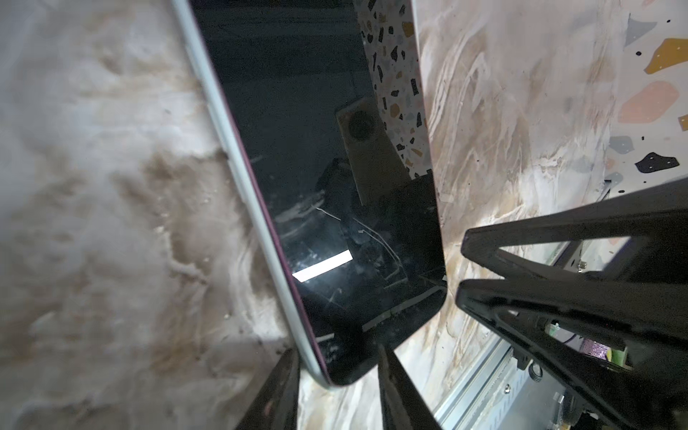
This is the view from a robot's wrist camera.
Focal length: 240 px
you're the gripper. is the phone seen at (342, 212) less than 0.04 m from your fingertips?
nope
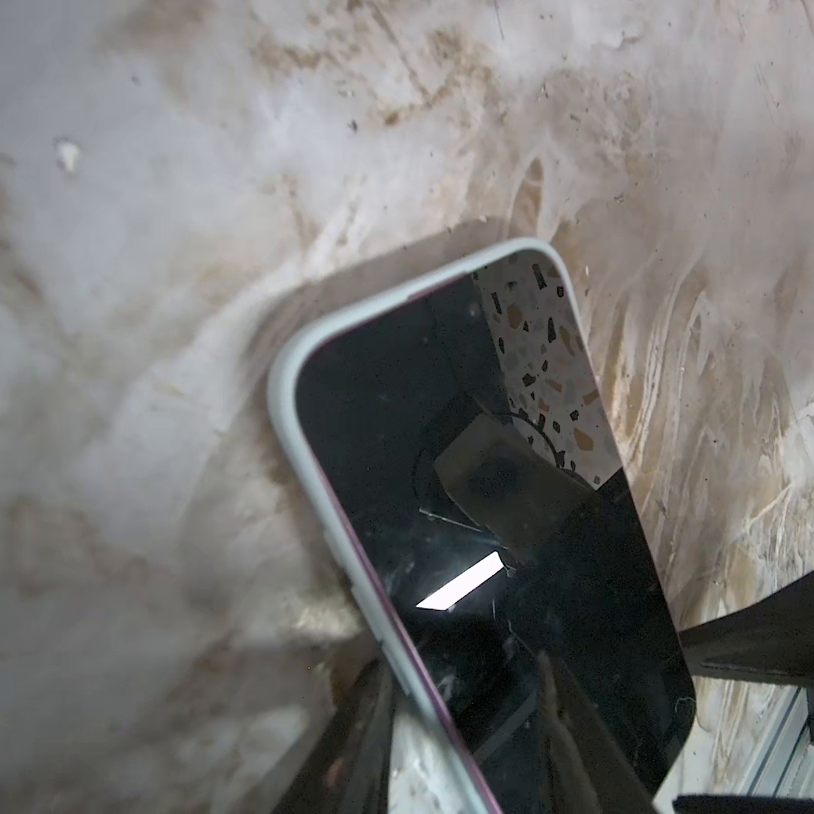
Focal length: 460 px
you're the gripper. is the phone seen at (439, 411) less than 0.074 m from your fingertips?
yep
